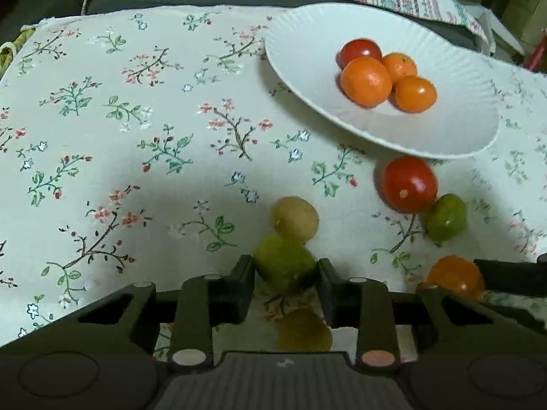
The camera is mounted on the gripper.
> Drawing a vertical line through the green fruit at (285, 264), how many of the red tomato at (409, 182) and the green fruit at (285, 264) lie strictly to its left in the picture: none or one?
none
> Would shifting the red tomato at (409, 182) to the left, in the camera's view, reduce its clearance from the green fruit at (285, 264)?
yes
> To tow the floral cloth at (142, 142) closer to the centre of the photo, which side of it should the rope be tied to, left or right?
right
